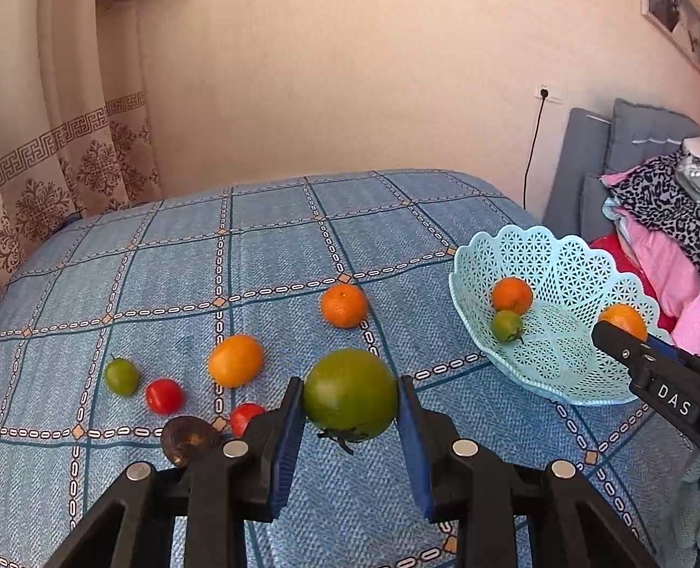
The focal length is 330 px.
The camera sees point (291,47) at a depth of 85.0 cm.
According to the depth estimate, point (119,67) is 66.3 cm from the camera.
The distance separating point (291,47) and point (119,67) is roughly 55.3 cm.
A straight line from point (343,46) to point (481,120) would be 60.5 cm long.
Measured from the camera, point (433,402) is 22.9 cm away.
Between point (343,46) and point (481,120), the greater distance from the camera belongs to point (481,120).
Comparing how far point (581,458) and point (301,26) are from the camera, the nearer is point (581,458).
